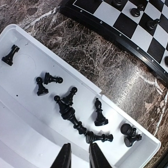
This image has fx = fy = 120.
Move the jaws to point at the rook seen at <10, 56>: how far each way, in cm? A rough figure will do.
left by 9 centimetres and up by 6 centimetres
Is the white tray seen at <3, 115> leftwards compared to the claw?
yes
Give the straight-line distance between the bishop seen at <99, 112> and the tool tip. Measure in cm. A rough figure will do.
7 centimetres
